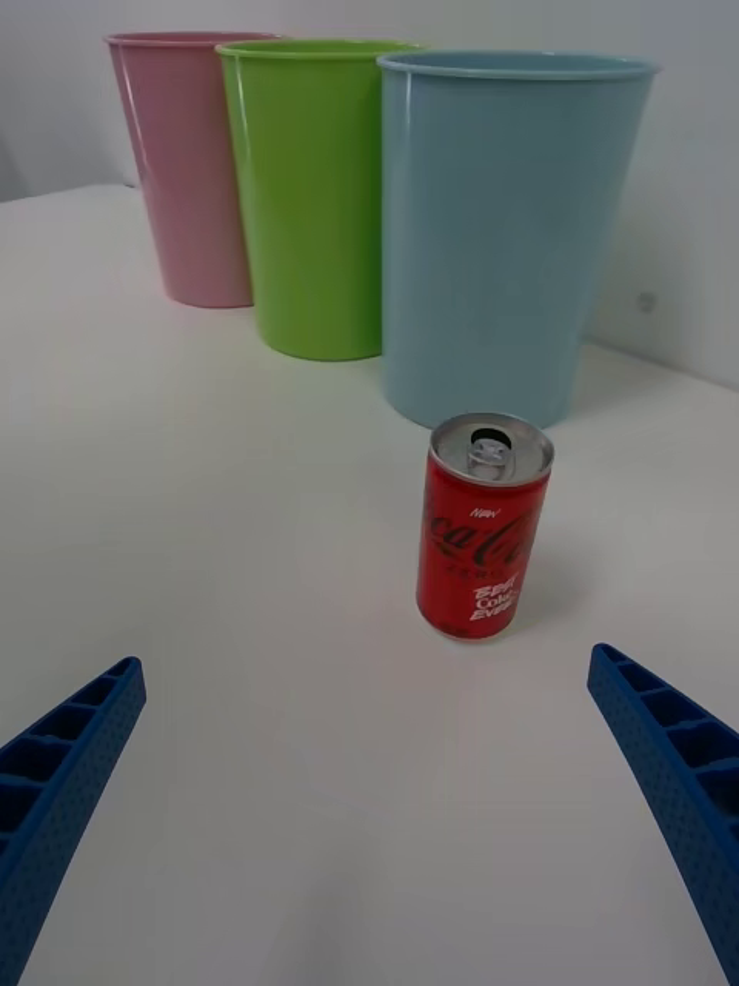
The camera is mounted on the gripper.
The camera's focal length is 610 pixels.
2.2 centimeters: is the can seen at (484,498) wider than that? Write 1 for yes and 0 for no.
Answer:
1
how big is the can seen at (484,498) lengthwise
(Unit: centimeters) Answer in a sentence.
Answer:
Judging from the image, the can seen at (484,498) is about 10.9 centimeters long.
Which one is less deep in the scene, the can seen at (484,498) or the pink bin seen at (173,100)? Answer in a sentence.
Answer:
Checking the can seen at (484,498) against the pink bin seen at (173,100), the one with less depth is the can.
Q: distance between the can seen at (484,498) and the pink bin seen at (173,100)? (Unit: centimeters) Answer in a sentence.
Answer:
In the real scene, the can seen at (484,498) and the pink bin seen at (173,100) are separated by 46.3 centimeters, point to point.
